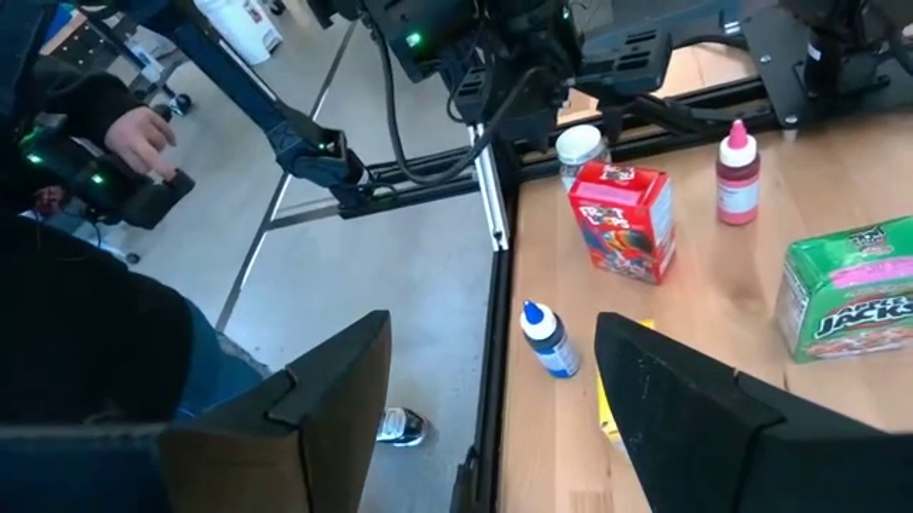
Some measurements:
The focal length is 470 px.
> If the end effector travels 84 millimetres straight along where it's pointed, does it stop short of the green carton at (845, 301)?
yes
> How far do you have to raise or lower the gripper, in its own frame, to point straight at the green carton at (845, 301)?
77 millimetres down
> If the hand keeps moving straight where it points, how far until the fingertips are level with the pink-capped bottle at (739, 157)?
~302 millimetres
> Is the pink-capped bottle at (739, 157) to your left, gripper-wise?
no
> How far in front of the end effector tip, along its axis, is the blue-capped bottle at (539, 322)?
~239 millimetres
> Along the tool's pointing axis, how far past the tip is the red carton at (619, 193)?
~283 millimetres
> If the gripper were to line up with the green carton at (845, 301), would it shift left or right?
right
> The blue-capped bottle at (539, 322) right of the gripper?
yes
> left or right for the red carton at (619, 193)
right
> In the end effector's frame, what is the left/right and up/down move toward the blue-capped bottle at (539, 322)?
59 millimetres right and 130 millimetres down
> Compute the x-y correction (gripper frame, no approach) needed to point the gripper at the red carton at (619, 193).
126 millimetres right and 33 millimetres down
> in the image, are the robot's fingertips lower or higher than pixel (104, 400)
higher
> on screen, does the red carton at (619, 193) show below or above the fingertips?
above
